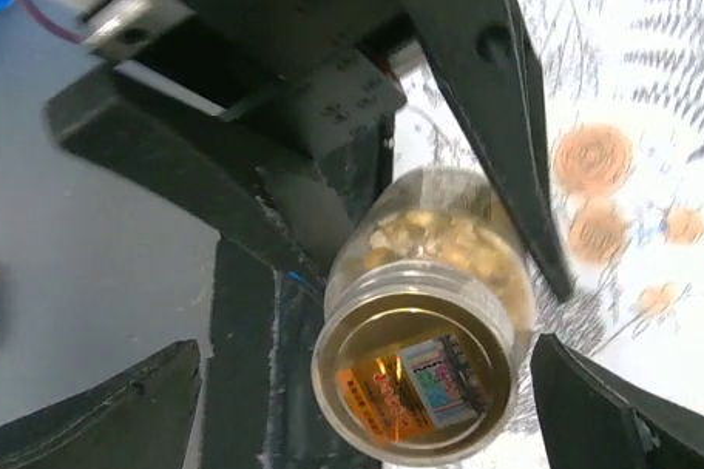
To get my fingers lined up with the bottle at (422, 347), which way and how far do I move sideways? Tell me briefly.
I'd say 0.4 in to the right.

